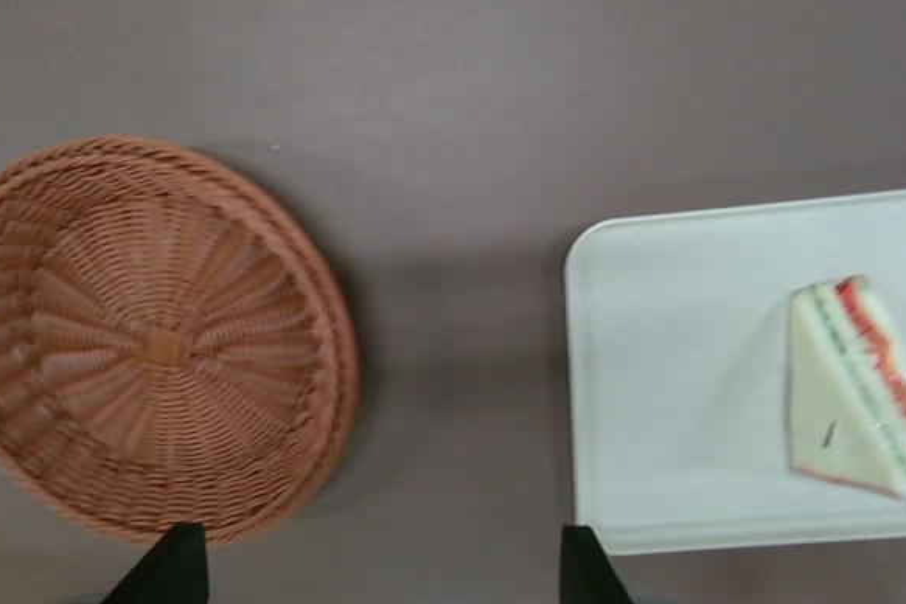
Is the gap between the fingertips and the round reddish-brown basket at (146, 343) smaller than 0.7m? Yes or no?
=> Yes.
